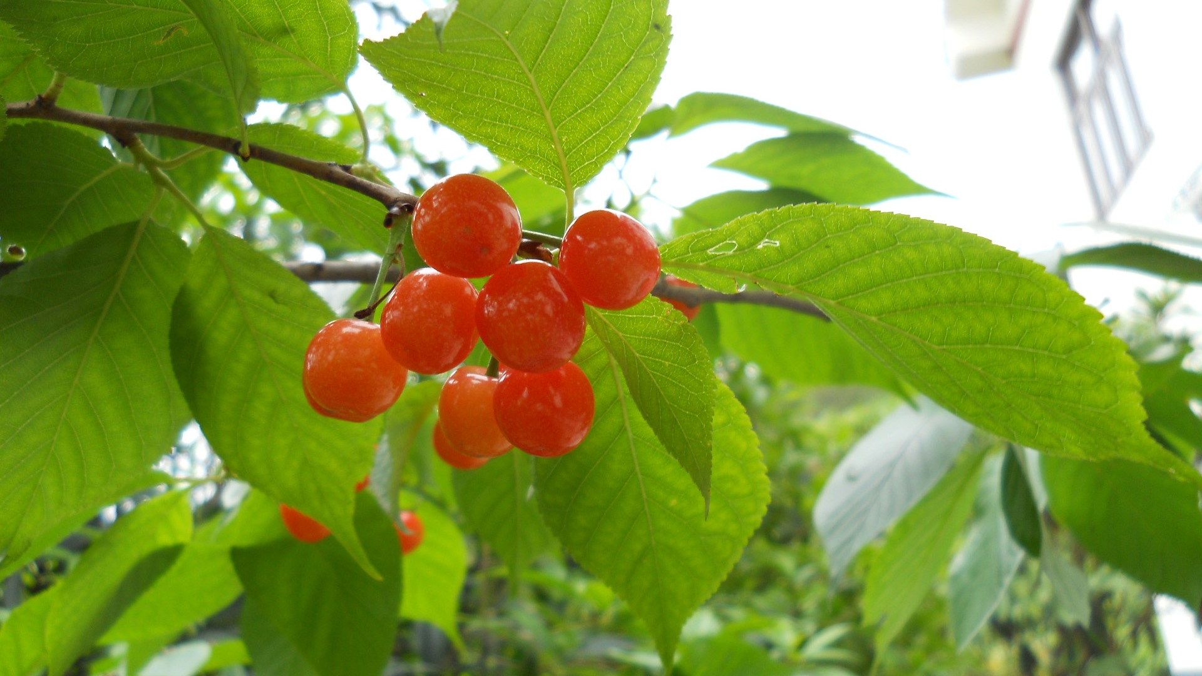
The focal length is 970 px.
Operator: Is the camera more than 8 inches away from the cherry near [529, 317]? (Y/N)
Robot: N
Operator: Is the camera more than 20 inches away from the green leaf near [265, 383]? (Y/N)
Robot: N
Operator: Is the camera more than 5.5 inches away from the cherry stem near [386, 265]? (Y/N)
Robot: Y
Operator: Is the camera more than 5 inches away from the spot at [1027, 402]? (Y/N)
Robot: Y
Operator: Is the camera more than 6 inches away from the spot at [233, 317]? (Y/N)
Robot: Y
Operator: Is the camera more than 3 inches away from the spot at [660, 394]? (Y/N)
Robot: Y
